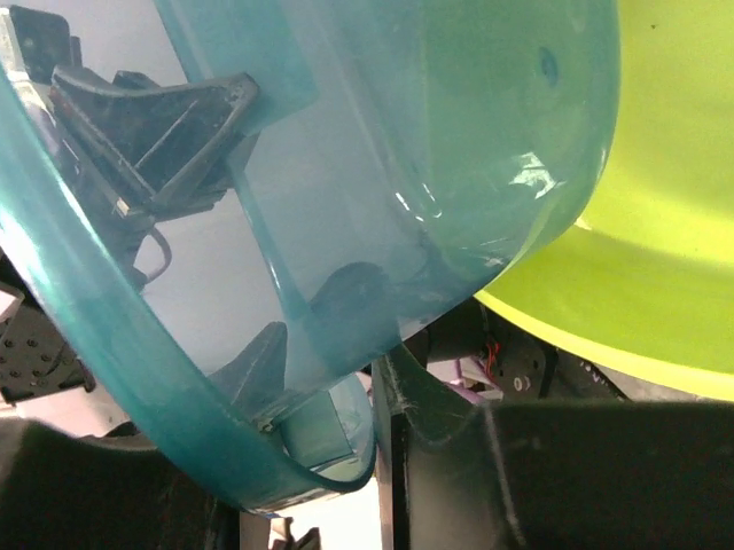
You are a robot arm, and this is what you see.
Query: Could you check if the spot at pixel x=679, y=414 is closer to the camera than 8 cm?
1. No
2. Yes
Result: 2. Yes
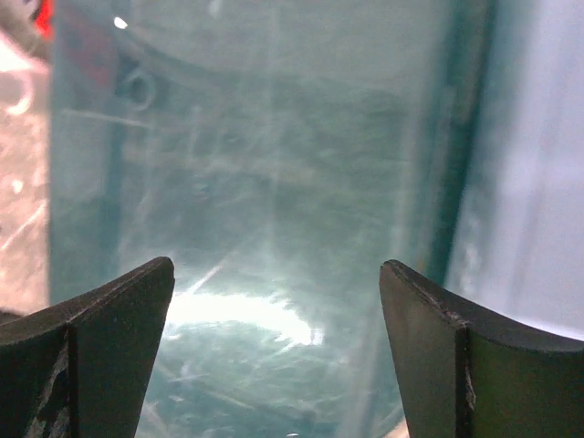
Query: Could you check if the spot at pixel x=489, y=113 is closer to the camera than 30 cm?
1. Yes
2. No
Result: 1. Yes
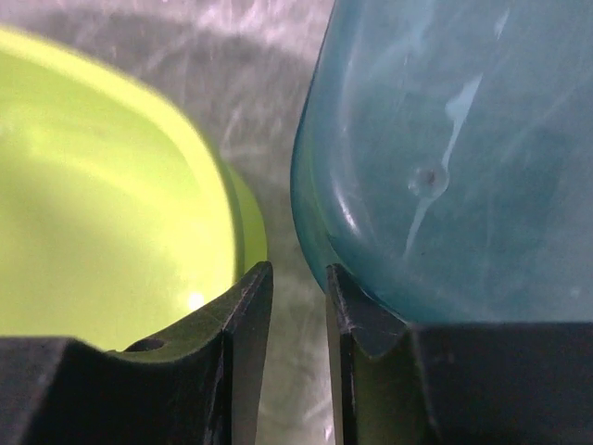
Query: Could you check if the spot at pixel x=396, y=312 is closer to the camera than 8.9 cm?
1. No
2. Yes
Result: 1. No
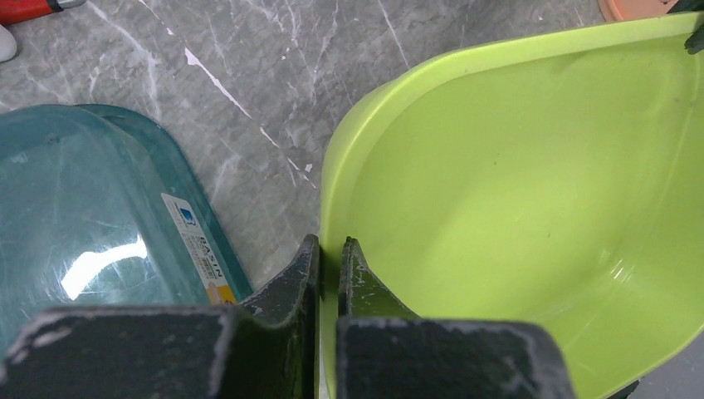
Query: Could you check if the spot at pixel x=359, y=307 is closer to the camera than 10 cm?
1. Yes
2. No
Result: 1. Yes
